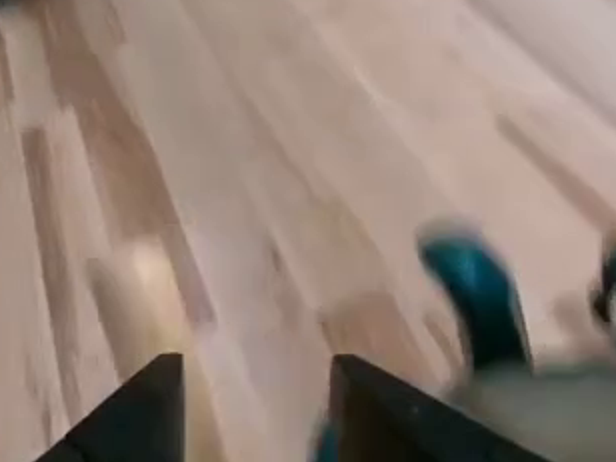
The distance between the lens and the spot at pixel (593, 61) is 15.3in.
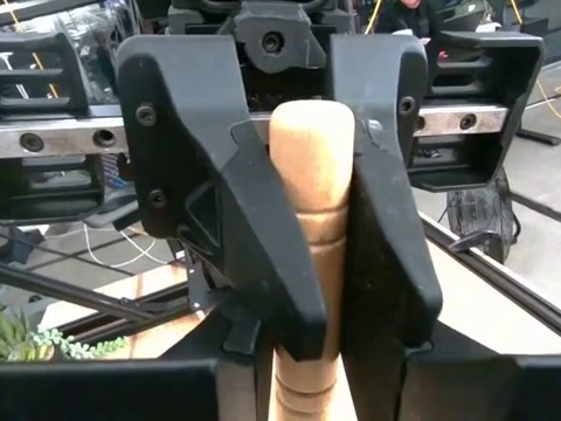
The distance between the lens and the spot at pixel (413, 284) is 2.6in.
